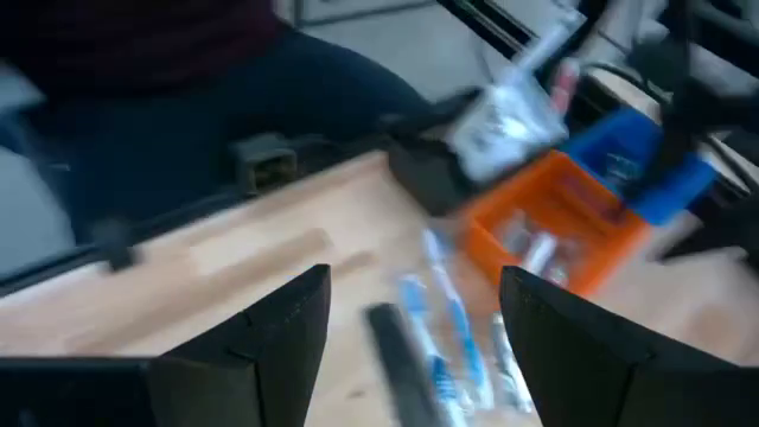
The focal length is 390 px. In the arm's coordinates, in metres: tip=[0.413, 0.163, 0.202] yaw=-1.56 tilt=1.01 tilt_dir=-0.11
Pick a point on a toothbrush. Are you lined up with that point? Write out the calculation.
Toothbrush: pixel (472, 355)
Where the gripper would land if lowered straight down: (335, 415)
Offset right in the picture ~ 0.111 m
Offset up in the picture ~ 0.047 m
Picture right, in the arm's axes = (cos(yaw), sin(yaw)) = (cos(-1.56), sin(-1.56)) = (0.011, -1.000)
Picture up, in the arm's axes = (-sin(yaw), cos(yaw)) = (1.000, 0.011)
Move = offset right * picture right + offset up * picture up = 0.111 * (0.011, -1.000) + 0.047 * (1.000, 0.011) = (0.048, -0.110) m
New position = tip + move = (0.413, 0.163) + (0.048, -0.110) = (0.461, 0.053) m
Length of the move = sqrt(0.048**2 + (-0.110)**2) = 0.120 m
Lined up (within 0.02 m)? 0.120 >= 0.02, so no
